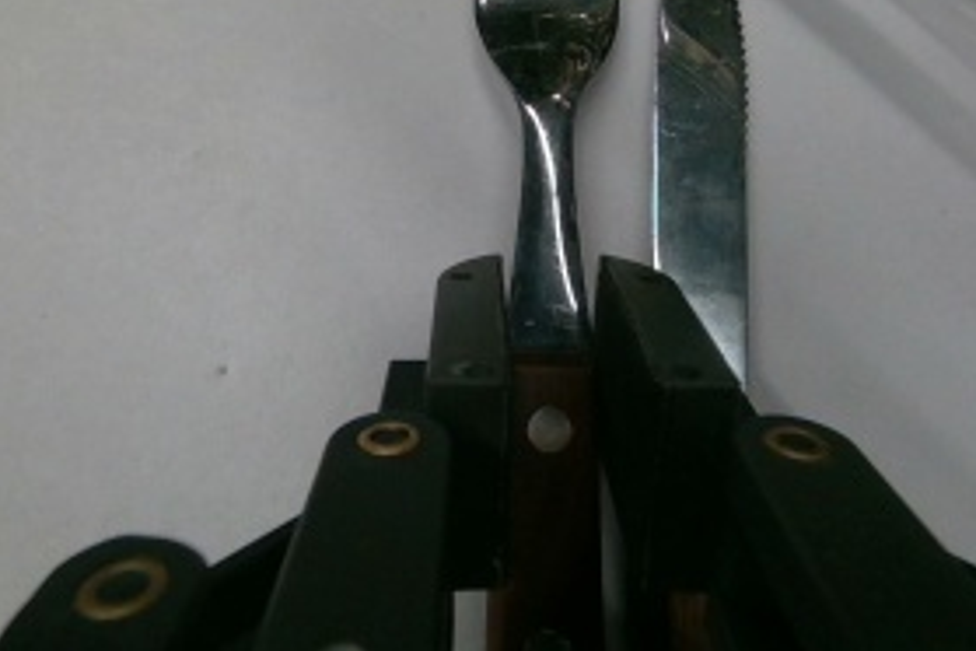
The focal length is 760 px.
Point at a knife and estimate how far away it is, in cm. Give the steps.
Pixel: (701, 43)
Edges: (655, 129), (743, 129)
Size in pixels = 743 − 655 = 88 px
Real size ≈ 1.4 cm
Distance from the camera = focal length × real size / size in pixels = 760 × 1.4 / 88 = 12.1 cm
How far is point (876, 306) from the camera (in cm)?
11.5
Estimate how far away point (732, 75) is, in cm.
12.5
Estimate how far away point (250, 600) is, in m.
0.061
